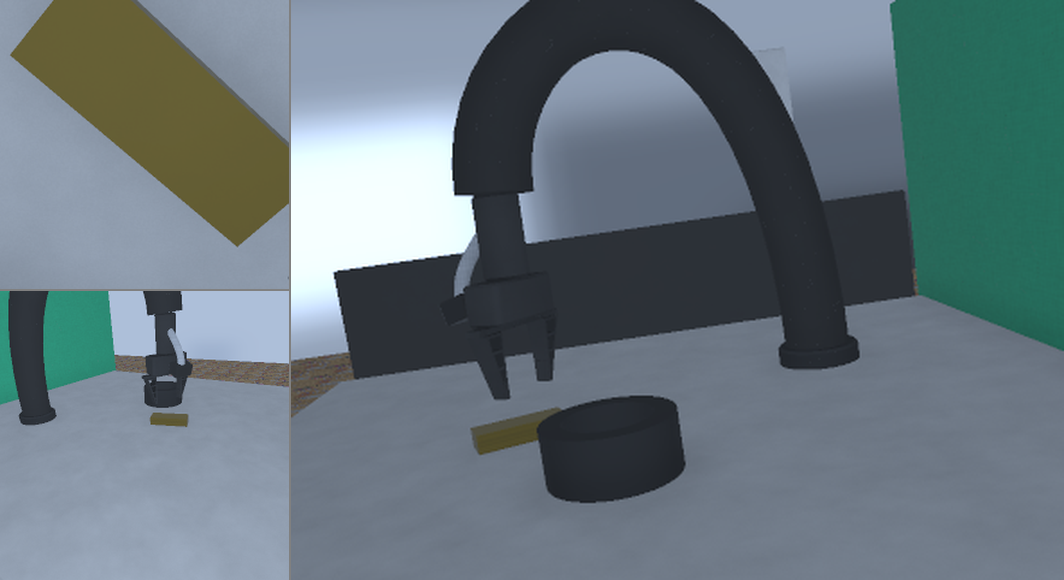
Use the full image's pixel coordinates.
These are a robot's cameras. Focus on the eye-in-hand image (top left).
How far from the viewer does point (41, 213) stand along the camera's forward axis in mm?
141

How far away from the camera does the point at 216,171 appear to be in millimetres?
111

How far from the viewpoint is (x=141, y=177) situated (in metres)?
0.133

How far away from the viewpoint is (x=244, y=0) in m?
0.110

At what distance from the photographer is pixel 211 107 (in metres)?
0.103

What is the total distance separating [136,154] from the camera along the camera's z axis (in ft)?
0.360

